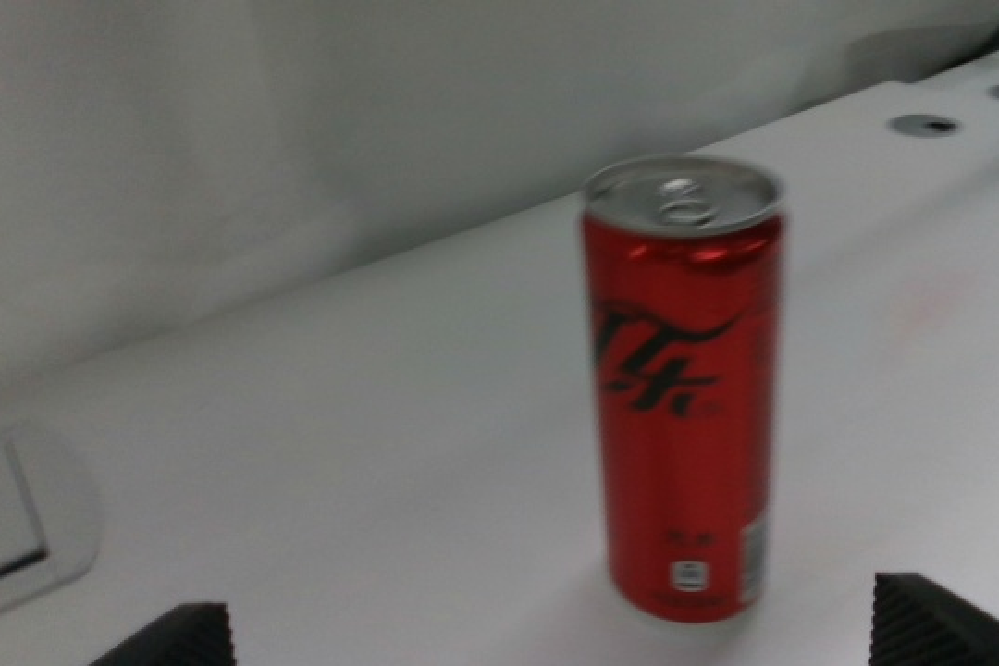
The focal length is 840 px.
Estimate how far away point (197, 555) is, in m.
0.321
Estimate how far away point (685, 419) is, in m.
0.223
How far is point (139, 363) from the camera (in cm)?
43.2
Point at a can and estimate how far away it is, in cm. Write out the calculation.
Position in the image: (672, 517)
Endpoints: (597, 384), (774, 394)
Apparent size = sqrt((774 - 597)^2 + (394 - 384)^2) = 177 px
Physical size ≈ 4.9 cm
Depth = focal length * physical size / apparent size = 840 * 4.9 / 177 = 23.3 cm
